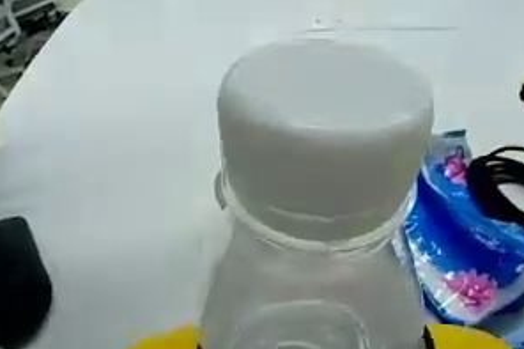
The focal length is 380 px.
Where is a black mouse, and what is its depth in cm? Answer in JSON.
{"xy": [9, 282], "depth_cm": 17.0}
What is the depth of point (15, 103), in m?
0.360
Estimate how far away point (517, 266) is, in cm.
18.8
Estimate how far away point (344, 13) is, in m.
0.632
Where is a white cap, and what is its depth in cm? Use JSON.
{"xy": [324, 119], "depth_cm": 5.2}
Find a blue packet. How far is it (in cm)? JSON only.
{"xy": [480, 266], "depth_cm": 20.6}
